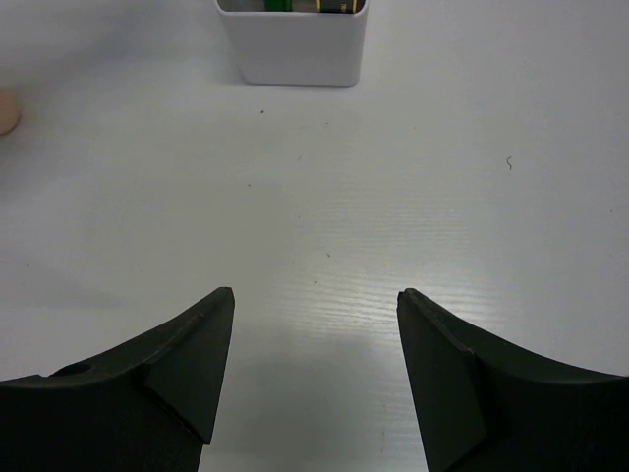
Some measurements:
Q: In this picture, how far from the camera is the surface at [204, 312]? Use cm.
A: Roughly 11.6 centimeters
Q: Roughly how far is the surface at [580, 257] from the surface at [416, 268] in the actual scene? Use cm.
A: Roughly 11.0 centimeters
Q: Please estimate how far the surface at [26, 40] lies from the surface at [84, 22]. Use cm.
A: Roughly 4.9 centimeters
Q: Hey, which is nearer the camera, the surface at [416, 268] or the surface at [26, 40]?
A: The surface at [416, 268]
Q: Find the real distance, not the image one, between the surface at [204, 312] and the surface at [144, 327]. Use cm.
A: Roughly 16.6 centimeters
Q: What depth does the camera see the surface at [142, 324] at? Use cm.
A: Roughly 25.6 centimeters
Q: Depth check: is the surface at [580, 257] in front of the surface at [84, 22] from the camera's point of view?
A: Yes
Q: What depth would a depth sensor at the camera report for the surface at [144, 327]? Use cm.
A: Roughly 25.6 centimeters
